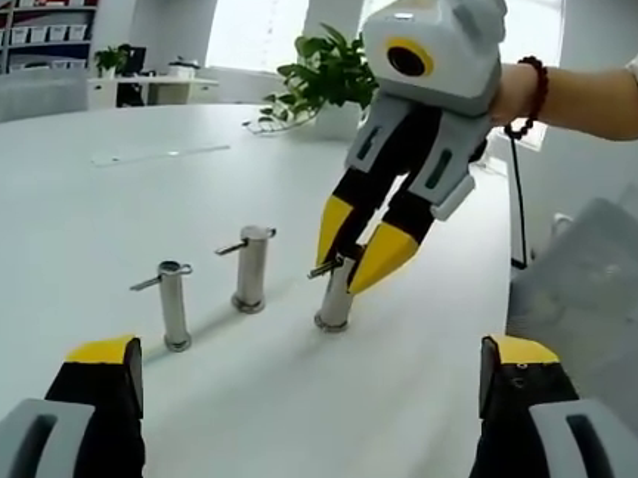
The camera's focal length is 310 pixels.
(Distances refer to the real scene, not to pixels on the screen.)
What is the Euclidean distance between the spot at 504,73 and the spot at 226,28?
about 438.1 centimeters
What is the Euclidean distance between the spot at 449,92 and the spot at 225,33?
about 441.0 centimeters
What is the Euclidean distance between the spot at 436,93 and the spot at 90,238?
about 32.1 centimeters
